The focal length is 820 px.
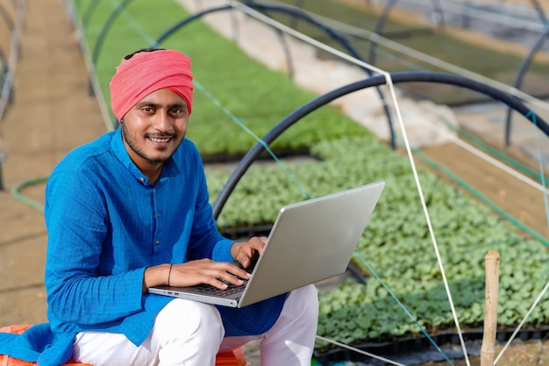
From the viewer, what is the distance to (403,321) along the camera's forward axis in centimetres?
390

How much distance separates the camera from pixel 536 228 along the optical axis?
531cm

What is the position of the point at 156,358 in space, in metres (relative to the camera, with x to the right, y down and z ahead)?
(-0.36, 0.53, 2.49)

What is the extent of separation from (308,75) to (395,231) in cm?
427

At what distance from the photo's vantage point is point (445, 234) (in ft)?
16.6

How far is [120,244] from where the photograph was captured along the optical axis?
8.32 feet

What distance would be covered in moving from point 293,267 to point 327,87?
6266mm

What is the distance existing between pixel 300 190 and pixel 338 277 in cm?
121

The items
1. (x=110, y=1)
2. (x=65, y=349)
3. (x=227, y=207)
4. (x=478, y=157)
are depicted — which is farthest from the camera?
(x=110, y=1)

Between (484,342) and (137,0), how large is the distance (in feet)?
44.7

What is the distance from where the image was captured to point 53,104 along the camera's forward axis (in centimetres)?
909

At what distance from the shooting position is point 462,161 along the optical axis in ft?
21.8

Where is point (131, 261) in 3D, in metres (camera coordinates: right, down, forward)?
(-0.45, 0.24, 2.58)

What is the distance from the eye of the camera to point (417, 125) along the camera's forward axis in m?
7.18

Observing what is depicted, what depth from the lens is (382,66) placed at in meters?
10.2

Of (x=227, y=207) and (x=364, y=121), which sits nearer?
(x=227, y=207)

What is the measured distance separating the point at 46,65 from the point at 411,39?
5.26 meters

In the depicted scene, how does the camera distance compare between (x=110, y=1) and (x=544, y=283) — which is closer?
(x=544, y=283)

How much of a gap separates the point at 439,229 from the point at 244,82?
14.5ft

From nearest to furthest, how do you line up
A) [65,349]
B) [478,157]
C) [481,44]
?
[65,349] < [478,157] < [481,44]

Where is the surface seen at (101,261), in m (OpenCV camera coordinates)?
(-0.54, 0.24, 2.55)

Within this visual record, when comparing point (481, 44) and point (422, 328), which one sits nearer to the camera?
point (422, 328)

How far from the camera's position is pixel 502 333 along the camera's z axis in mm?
3834
